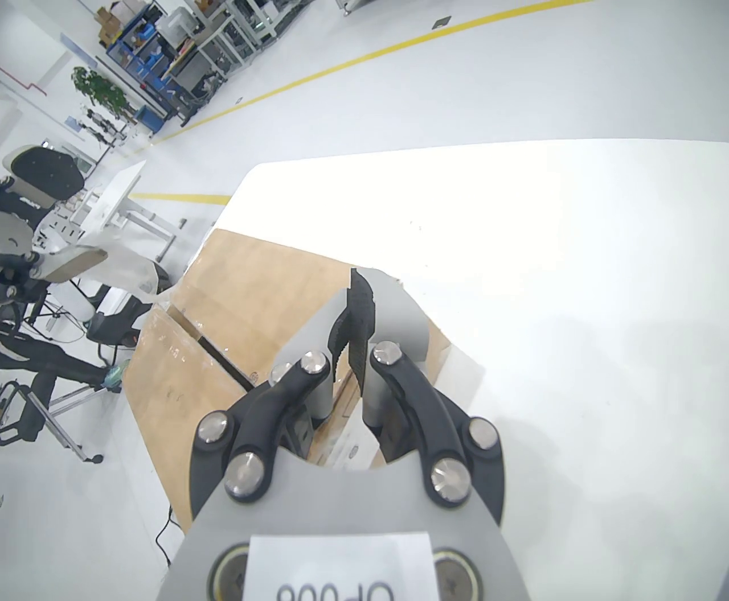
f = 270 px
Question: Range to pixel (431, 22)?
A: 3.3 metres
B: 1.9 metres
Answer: B: 1.9 metres

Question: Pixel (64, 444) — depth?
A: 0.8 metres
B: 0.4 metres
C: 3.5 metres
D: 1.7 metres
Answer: D: 1.7 metres

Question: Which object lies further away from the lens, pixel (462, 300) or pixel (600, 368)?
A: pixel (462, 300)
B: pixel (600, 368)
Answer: A: pixel (462, 300)

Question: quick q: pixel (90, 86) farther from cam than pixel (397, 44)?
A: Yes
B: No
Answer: A: Yes

